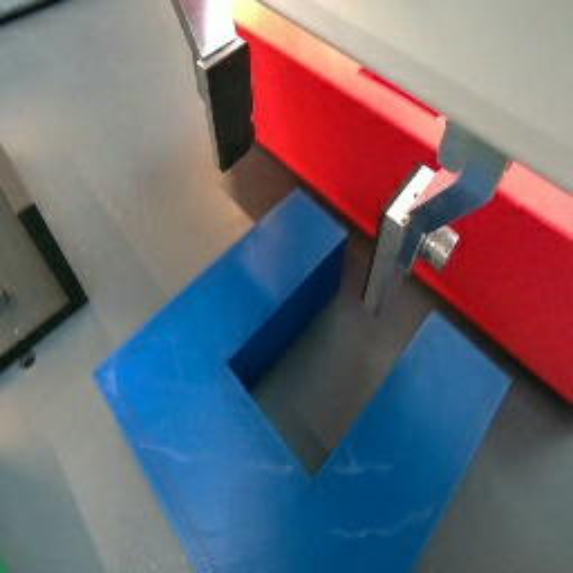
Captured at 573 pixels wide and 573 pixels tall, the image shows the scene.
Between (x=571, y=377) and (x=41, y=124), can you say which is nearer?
(x=571, y=377)

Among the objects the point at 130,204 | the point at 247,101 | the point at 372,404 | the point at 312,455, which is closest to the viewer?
the point at 372,404

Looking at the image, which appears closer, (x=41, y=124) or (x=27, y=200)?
(x=27, y=200)

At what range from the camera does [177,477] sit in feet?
0.332

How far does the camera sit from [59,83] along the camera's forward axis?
0.851 ft

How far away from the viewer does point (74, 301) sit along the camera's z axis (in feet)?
0.530

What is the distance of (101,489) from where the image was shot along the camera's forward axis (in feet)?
0.421

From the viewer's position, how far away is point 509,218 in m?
0.122

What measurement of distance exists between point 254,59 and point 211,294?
11.0cm

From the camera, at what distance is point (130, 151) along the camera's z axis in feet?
0.724

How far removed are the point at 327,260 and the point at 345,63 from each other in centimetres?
7.4

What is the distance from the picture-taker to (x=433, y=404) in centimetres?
11.1

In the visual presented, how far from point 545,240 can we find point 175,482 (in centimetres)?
13.2

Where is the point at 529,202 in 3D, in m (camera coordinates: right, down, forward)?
(0.085, -0.021, 0.118)

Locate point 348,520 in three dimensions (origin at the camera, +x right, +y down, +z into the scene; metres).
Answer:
(0.019, 0.049, 0.096)

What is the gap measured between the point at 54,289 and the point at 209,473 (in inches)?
4.46

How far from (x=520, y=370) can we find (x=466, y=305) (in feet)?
0.098

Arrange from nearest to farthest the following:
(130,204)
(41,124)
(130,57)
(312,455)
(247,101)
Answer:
1. (312,455)
2. (247,101)
3. (130,204)
4. (41,124)
5. (130,57)

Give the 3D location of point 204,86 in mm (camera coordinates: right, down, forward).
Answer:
(-33, -65, 150)

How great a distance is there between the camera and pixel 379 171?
0.157 metres

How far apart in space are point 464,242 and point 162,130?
0.619 ft

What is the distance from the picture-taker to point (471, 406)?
110mm

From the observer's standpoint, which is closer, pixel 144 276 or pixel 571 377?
pixel 571 377
